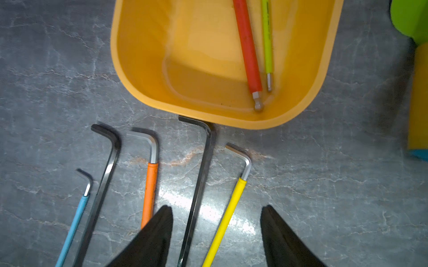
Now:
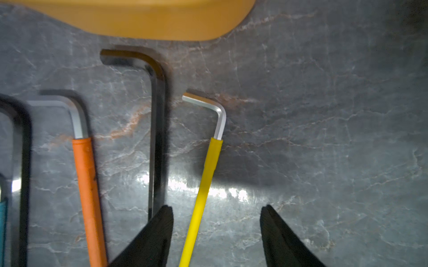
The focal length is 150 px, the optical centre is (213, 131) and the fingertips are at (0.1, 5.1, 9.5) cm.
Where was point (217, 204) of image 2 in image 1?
[236, 226]
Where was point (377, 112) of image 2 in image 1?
[356, 180]
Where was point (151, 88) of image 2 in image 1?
[206, 139]
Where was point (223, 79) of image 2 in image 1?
[252, 140]
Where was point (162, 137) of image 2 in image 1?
[206, 171]
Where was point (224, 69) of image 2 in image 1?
[253, 134]
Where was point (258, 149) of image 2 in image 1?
[270, 191]
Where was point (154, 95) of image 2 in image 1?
[207, 145]
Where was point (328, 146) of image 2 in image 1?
[320, 198]
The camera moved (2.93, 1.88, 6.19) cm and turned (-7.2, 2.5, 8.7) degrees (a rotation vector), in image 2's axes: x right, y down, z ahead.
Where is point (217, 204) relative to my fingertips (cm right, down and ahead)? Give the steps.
Same point in image 1: (236, 226)
Lens distortion: small, but non-square pixels can throw off triangulation
Depth ≈ 13.0 cm
Right of the camera ≈ 0.4 cm
Down from the camera ≈ 5.9 cm
Offset = (right, down, depth) − fingertips = (0.4, 5.9, 13.0) − (0.1, 5.1, 9.5) = (0.3, 0.8, 3.5) cm
Between the fingers? no
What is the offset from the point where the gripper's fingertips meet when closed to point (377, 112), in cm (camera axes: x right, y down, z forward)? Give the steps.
Same point in image 1: (356, 180)
Lens distortion: small
Without the rotation = (356, 180) rotated by (7.2, -2.5, -8.7) degrees = (345, 138)
Parallax in x = 345 − 377 = -32 px
Pixels from centre = 345 − 213 = 132 px
Depth = (focal length × move right − pixels from centre × move ahead) / parallax = (150 × 2.93 − 132 × 6.19) / (-32) = (439.5 − 817.08) / (-32) = -377.58 / (-32) = 11.8 cm
Right of the camera = (x − centre x) × depth / focal length = (377 − 213) × 11.8 / 150 = 12.9 cm
Down from the camera = (y − centre y) × depth / focal length = (112 − 131) × 11.8 / 150 = -1.5 cm
Offset = (right, down, depth) − fingertips = (12.9, -1.5, 11.8) − (0.1, 5.1, 9.5) = (12.8, -6.6, 2.3) cm
Between the fingers? no
